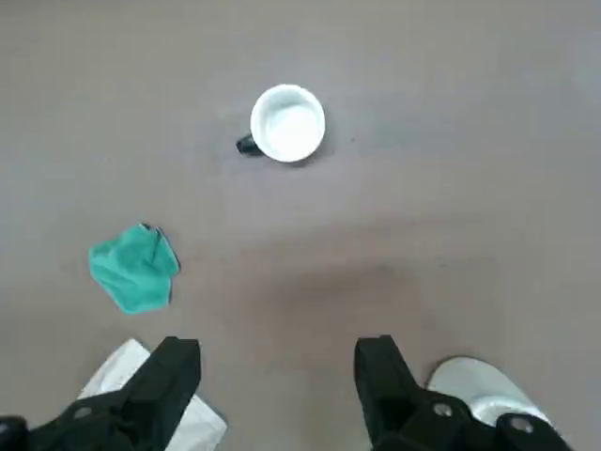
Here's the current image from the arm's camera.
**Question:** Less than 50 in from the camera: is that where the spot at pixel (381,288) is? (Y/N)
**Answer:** Y

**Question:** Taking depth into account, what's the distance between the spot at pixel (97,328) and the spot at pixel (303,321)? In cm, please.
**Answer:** 34.9

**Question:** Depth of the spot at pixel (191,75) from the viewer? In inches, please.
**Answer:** 21.3

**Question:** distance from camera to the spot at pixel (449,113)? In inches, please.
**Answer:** 21.3

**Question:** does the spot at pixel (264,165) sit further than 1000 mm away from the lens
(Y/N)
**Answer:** N

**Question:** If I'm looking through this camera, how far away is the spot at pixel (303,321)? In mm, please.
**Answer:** 596

